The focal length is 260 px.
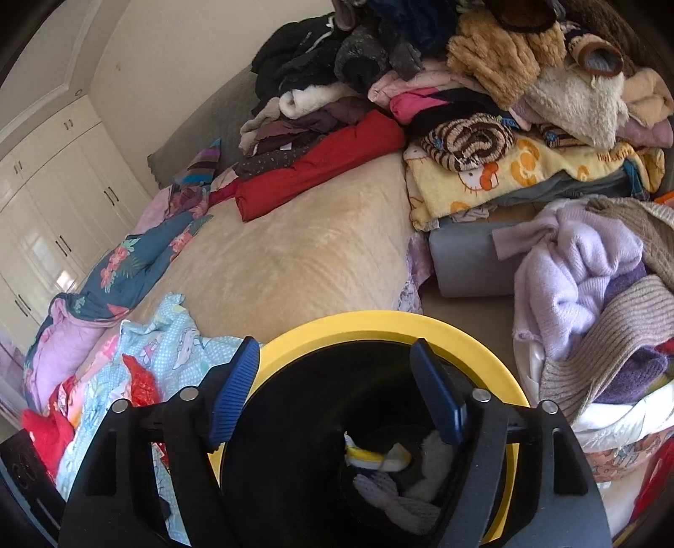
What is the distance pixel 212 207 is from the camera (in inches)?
48.85

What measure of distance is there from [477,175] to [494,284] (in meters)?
0.278

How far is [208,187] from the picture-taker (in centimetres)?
131.7

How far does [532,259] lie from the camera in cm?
31.3

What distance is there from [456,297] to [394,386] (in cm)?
53.6

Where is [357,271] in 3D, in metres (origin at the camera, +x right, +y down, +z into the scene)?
(0.038, -0.009, 0.437)

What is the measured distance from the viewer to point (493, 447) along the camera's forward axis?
0.046 m

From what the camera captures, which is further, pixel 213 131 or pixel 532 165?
pixel 213 131

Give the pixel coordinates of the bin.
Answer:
(379, 325)

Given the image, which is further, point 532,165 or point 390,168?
point 390,168

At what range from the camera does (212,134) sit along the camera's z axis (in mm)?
1350

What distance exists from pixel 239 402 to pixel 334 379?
0.169m

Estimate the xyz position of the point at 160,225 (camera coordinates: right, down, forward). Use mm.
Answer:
(-764, -225, 929)

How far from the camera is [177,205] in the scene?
112.3cm

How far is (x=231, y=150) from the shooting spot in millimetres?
1368

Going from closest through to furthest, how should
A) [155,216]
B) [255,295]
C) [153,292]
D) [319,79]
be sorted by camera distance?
[255,295] < [319,79] < [153,292] < [155,216]

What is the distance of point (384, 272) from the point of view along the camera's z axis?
50.5 cm

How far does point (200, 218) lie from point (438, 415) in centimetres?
120.3
